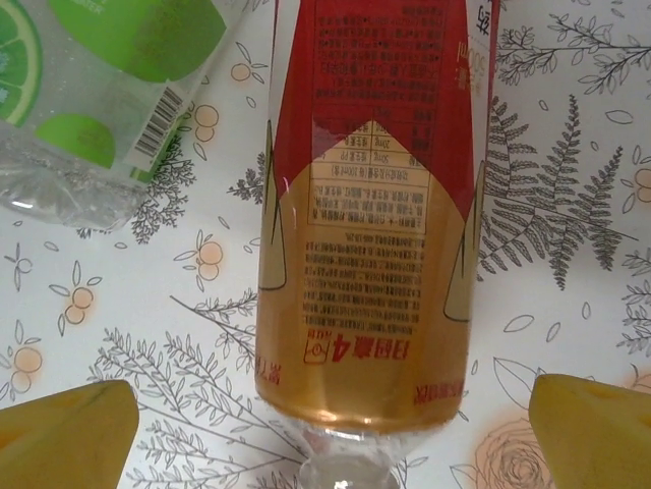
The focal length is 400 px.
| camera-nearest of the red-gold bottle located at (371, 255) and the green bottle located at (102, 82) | the red-gold bottle |
